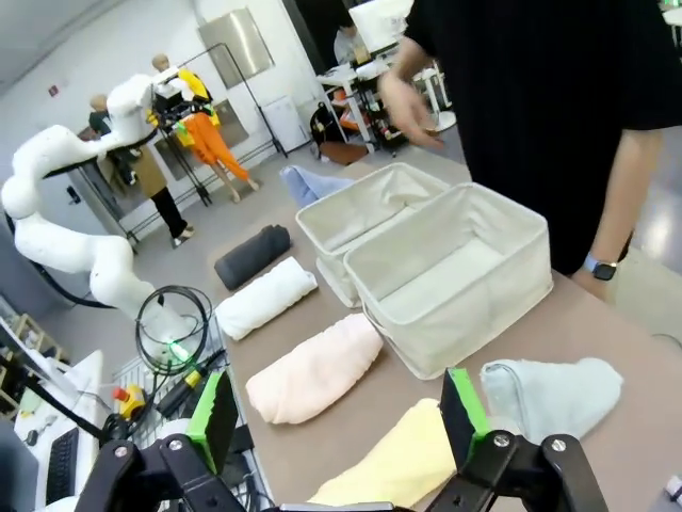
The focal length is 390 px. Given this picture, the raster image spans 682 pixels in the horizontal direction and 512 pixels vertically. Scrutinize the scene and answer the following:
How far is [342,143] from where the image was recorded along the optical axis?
3.81 metres

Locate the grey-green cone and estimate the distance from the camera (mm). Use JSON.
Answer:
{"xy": [553, 392], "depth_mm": 337}

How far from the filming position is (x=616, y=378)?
0.40 meters

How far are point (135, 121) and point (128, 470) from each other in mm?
1094

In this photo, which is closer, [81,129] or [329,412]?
[329,412]

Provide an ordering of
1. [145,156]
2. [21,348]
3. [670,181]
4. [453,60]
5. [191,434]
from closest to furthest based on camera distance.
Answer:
[191,434] < [453,60] < [21,348] < [670,181] < [145,156]

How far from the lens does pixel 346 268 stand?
24.77 inches

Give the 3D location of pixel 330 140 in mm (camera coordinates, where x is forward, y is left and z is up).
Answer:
(3963, 119, 1325)

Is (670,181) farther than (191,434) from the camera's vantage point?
Yes

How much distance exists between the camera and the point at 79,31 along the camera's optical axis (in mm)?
3003

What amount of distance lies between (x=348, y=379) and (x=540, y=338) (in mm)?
306

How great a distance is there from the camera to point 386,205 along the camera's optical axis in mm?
896

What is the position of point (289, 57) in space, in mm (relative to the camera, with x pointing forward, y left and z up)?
(4200, 639, 2519)

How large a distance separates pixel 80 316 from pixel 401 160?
362.9cm

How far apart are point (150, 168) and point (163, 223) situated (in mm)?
1181

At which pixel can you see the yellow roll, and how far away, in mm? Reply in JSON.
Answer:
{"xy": [393, 464], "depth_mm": 423}

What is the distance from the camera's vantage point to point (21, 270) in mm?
3460

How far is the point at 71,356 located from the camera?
2.94m

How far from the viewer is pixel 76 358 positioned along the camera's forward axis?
2.88m
